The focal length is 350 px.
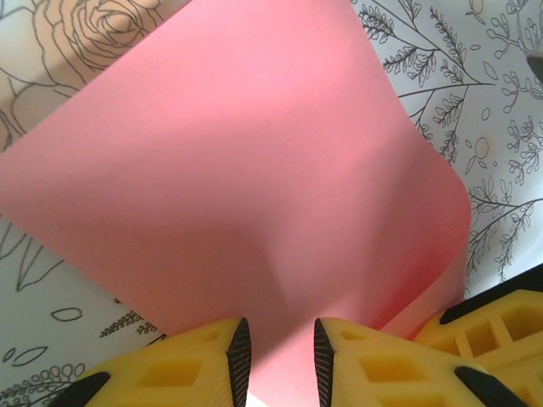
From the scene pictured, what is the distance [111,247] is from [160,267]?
0.038ft

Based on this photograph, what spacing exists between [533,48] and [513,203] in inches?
2.74

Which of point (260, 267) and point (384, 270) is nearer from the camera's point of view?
point (260, 267)

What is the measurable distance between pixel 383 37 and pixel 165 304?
0.336ft

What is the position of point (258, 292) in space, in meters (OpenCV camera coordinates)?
(-0.004, 0.024, 0.093)

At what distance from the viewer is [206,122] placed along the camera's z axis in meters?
0.083

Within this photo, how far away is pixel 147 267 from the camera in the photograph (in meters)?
0.079

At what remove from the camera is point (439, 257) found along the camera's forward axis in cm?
13.2

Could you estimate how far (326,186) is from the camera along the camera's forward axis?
0.102 m

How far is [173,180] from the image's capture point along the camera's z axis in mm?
80

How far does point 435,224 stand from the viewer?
13.0 cm

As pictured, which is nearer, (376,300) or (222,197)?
(222,197)

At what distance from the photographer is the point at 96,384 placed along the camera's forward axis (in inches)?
2.39

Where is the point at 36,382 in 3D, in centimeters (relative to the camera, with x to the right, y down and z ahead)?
(-4.9, 3.8, 7.3)

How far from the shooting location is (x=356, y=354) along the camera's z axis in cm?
6.9

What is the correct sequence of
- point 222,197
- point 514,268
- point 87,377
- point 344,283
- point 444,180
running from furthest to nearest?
point 514,268, point 444,180, point 344,283, point 222,197, point 87,377

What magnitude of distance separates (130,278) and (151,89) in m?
0.042

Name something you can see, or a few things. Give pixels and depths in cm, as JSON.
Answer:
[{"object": "paper", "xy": [254, 168], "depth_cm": 9.0}]
